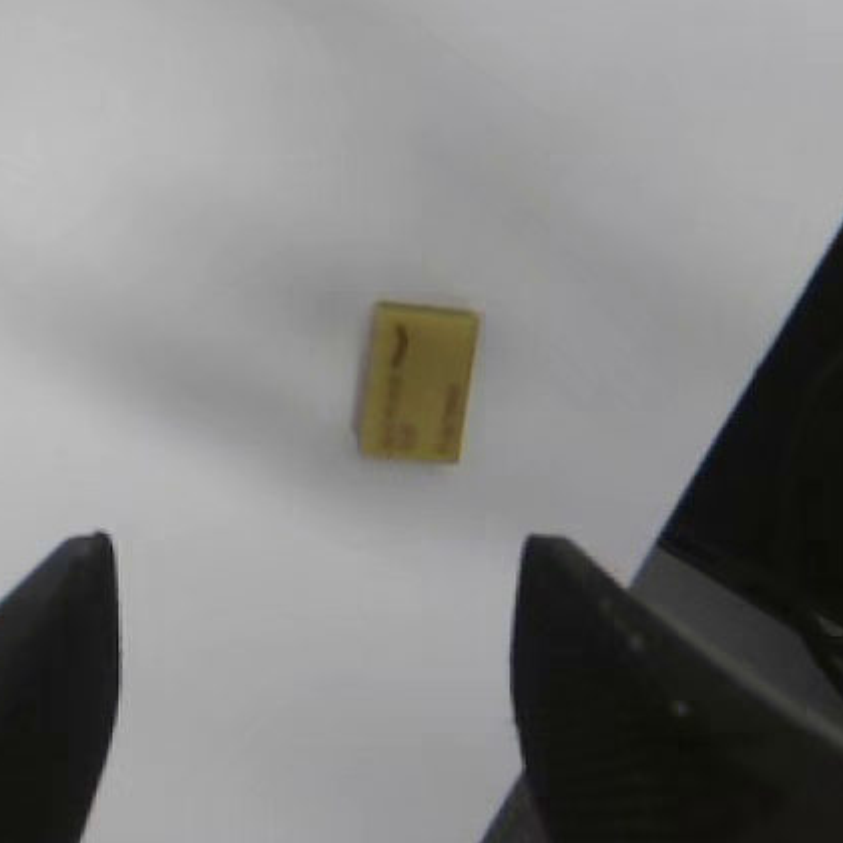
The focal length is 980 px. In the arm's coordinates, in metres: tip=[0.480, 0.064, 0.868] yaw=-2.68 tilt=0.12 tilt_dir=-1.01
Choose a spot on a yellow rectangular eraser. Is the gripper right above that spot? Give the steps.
Yellow rectangular eraser: pixel (420, 344)
Where the gripper would land: (313, 399)
Gap right in the image: about 0.021 m
Gap up in the image: about 0.015 m
Image right, in the arm's axes = (cos(yaw), sin(yaw)) = (cos(-2.68), sin(-2.68)) = (-0.895, -0.445)
Image up, in the arm's axes = (-sin(yaw), cos(yaw)) = (0.445, -0.895)
Move = gap right * image right + gap up * image up = 0.021 * (-0.895, -0.445) + 0.015 * (0.445, -0.895) = (-0.012, -0.023) m
Goal = tip + move = (0.480, 0.064) + (-0.012, -0.023) = (0.468, 0.041) m
Length of the move = sqrt((-0.012)^2 + (-0.023)^2) = 0.026 m
Lined up (within 0.02 m)? 0.026 >= 0.02, so no
